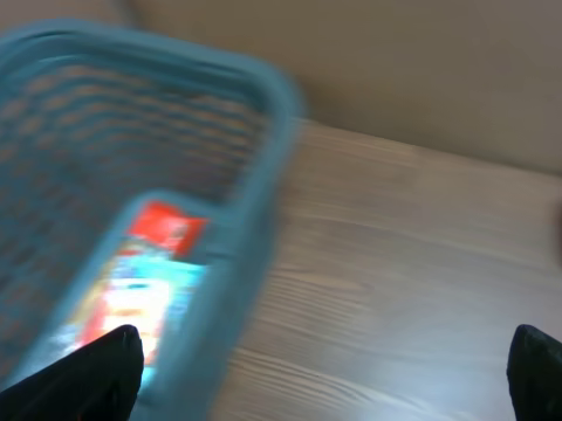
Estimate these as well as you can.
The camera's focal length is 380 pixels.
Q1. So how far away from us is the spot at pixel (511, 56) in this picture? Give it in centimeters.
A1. Estimated at 43.5 cm.

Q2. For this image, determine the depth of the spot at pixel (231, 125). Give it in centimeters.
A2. The camera is 39.4 cm from the spot at pixel (231, 125).

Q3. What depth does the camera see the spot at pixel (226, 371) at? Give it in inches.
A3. The spot at pixel (226, 371) sits about 18.7 in away.

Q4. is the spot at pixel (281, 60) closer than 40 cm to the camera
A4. No

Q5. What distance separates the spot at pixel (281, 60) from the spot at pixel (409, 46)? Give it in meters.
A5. Best guess: 0.201 m.

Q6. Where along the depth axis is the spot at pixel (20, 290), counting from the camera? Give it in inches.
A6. Estimated at 17.3 in.

